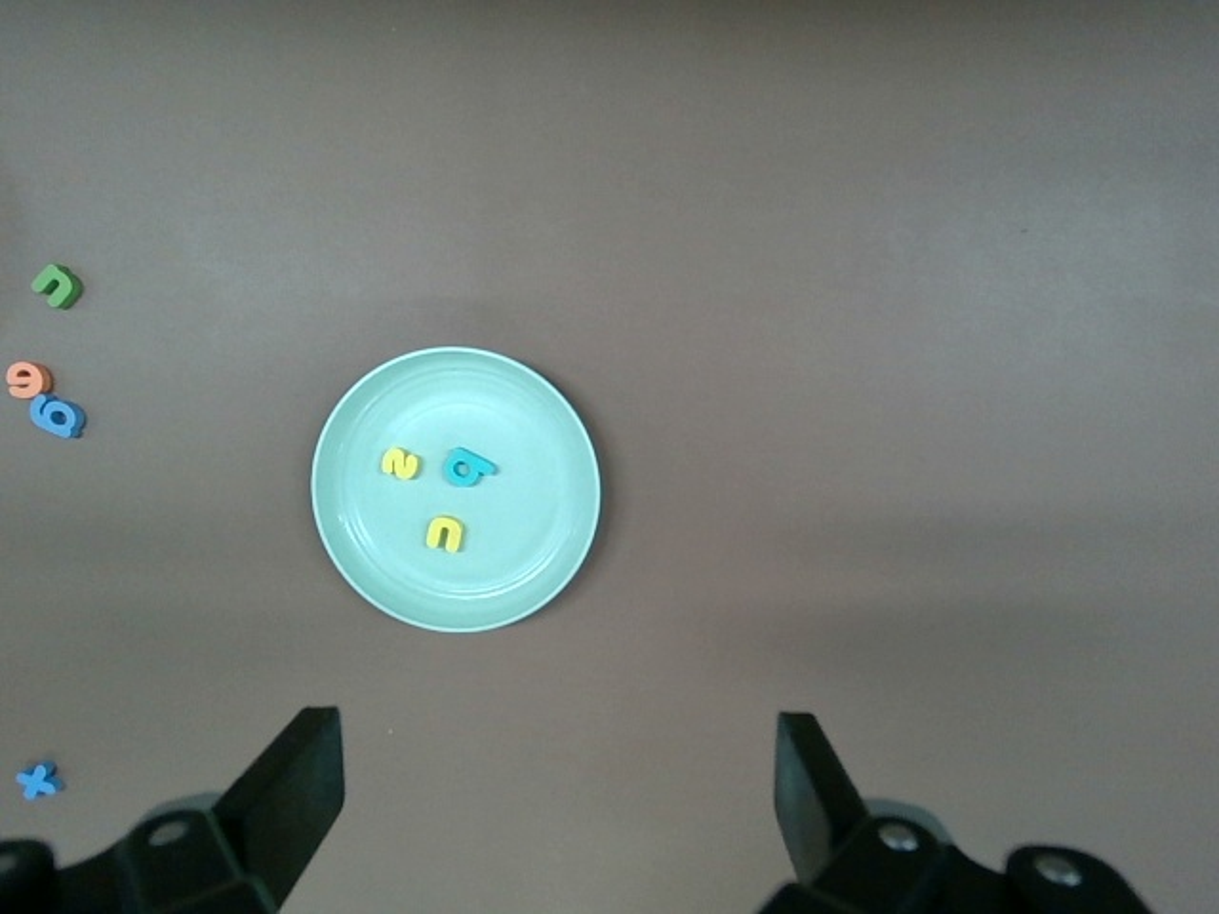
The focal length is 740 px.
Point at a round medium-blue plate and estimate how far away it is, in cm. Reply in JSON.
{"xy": [429, 404], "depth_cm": 51.7}
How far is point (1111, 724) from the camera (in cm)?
55.0
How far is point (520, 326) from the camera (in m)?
0.518
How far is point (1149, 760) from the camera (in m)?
0.554
